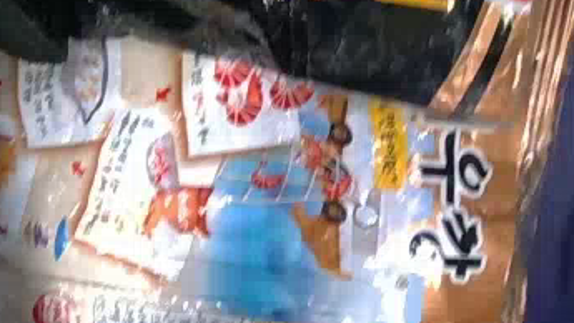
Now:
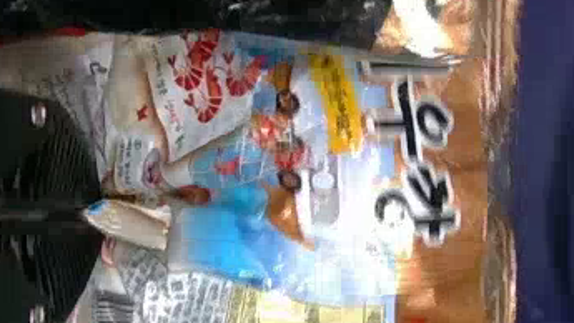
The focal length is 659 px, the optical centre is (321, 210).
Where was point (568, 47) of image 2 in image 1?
out of view
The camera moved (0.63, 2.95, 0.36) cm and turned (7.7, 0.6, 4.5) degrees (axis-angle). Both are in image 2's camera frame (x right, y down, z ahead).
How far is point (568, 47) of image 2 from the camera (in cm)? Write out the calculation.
Same point in image 1: out of view, so can't triangulate
Depth ≈ 17.5 cm
